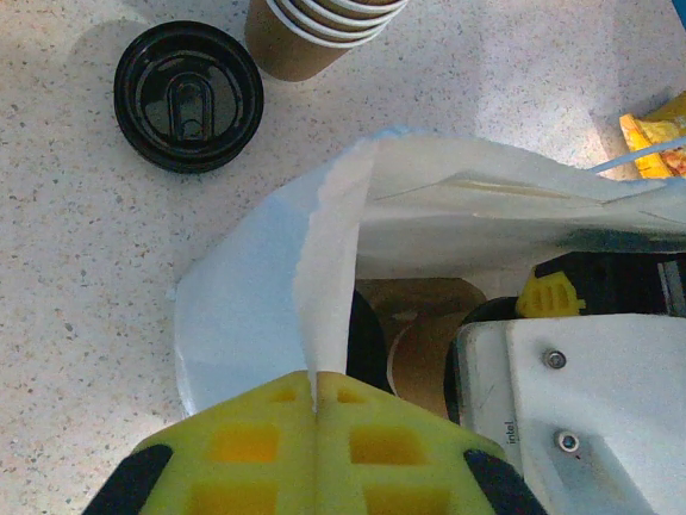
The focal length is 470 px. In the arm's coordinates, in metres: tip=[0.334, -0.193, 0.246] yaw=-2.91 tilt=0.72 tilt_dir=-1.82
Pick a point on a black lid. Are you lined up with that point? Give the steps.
Black lid: at (188, 97)
Spot straight below the gripper: (186, 330)
Offset right in the image ~ -0.009 m
Offset up in the image ~ 0.150 m
Image right, in the arm's axes = (cos(yaw), sin(yaw)) = (cos(-2.91), sin(-2.91)) = (-0.973, -0.230)
Image up, in the arm's axes = (-sin(yaw), cos(yaw)) = (0.230, -0.973)
Move = offset right * image right + offset up * image up = -0.009 * (-0.973, -0.230) + 0.150 * (0.230, -0.973) = (0.043, -0.144) m
New position = tip + move = (0.334, -0.193) + (0.043, -0.144) = (0.377, -0.337) m
Distance to move = sqrt(0.043**2 + (-0.144)**2) = 0.150 m
Lined up (within 0.02 m)? 0.150 >= 0.02, so no
